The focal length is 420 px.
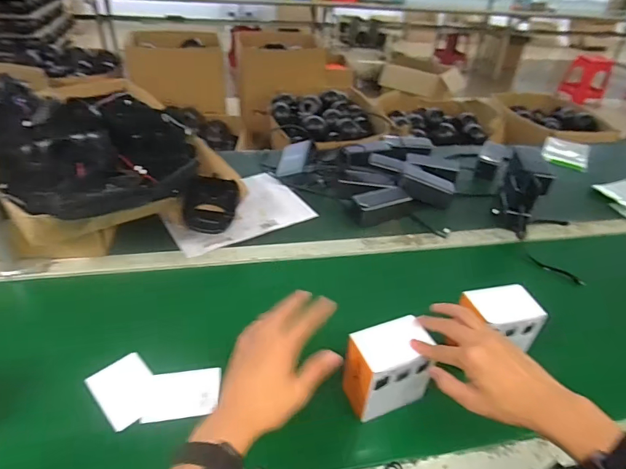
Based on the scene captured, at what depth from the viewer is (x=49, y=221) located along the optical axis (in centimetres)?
63.3

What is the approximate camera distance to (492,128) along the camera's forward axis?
2.13 m

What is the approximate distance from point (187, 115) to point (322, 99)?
0.68 metres

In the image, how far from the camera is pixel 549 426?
0.41m

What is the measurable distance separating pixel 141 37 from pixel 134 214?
1985mm

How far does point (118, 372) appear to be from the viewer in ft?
1.90

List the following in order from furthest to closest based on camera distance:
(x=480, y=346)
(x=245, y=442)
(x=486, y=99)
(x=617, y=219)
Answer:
1. (x=486, y=99)
2. (x=617, y=219)
3. (x=480, y=346)
4. (x=245, y=442)

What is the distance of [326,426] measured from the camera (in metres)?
0.64

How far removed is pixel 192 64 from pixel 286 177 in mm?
1728

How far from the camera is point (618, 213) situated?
1.02m

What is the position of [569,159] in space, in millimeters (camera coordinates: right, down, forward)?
(756, -222, 1228)

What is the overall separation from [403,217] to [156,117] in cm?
58.1

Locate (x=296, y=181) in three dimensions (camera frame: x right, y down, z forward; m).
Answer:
(-0.038, -0.126, 0.986)

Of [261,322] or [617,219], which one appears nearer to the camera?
[261,322]

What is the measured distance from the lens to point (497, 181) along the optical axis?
1.06m

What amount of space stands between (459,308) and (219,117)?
81.60 inches

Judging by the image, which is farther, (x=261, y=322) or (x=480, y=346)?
(x=261, y=322)

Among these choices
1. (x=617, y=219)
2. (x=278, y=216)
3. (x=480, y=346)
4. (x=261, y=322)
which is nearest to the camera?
(x=480, y=346)

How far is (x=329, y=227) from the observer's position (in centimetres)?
89.5

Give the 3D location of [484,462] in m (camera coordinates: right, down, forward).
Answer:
(0.213, 0.283, 0.515)

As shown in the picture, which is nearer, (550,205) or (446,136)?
(550,205)

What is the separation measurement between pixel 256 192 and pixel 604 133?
7.704 feet

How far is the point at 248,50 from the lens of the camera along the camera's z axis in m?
2.37
